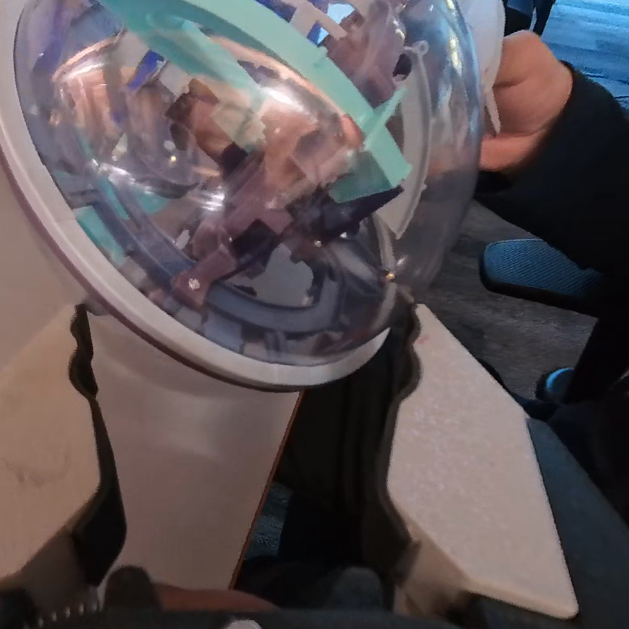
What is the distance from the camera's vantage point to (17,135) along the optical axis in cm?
9.2

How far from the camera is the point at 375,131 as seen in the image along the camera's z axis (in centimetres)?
11.3

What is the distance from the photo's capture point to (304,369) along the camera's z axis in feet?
0.382

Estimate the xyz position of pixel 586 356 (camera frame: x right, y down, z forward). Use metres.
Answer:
(0.307, 0.051, 0.568)

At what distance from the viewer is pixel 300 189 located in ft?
0.353

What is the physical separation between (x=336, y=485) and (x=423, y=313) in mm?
372

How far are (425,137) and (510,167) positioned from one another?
21.1 cm

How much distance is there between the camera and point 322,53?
0.108 meters

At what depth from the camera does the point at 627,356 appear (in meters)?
0.536

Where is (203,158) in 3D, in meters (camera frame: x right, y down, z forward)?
(-0.027, -0.036, 0.103)

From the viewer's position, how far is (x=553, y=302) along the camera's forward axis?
0.466 metres

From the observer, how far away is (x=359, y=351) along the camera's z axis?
128 mm

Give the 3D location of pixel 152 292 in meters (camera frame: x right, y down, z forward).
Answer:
(-0.038, -0.005, 0.097)

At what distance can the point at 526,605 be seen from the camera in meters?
0.061
